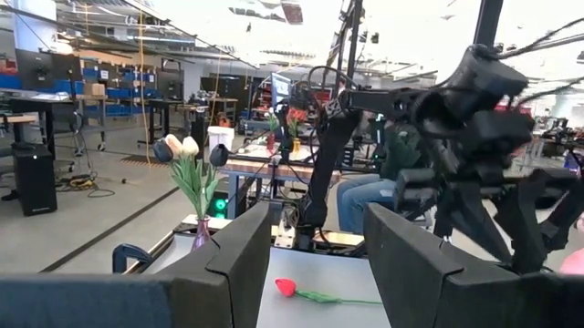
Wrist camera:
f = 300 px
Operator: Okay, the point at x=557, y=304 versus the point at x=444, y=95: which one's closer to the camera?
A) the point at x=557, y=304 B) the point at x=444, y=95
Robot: A
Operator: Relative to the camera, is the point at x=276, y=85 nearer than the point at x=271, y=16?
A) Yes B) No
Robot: A
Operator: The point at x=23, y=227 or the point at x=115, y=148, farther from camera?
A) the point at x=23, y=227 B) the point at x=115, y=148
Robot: B
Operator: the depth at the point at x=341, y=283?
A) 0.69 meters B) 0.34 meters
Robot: A
